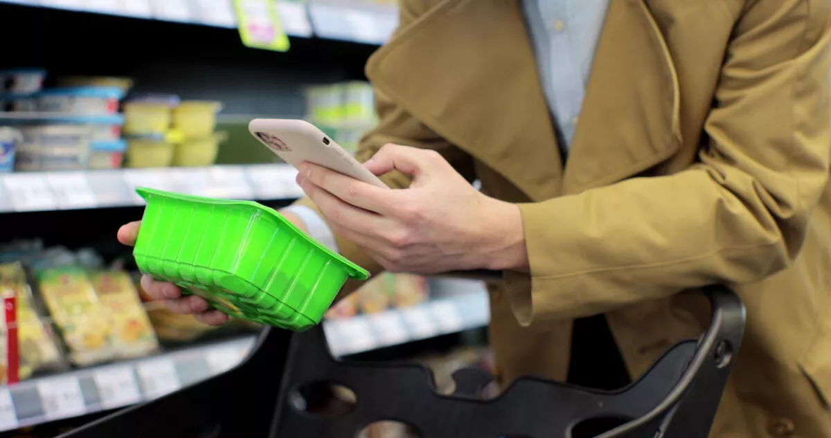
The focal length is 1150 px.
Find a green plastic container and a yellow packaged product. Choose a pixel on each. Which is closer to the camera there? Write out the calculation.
Green plastic container: at (239, 258), depth ≈ 101.1 cm
Yellow packaged product: at (77, 313), depth ≈ 163.4 cm
Compare the depths: 101.1 < 163.4
Answer: green plastic container
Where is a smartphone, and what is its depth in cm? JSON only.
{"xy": [308, 147], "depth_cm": 104.1}
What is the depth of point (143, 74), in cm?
200.5
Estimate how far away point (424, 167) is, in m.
1.09
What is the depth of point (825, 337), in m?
1.22
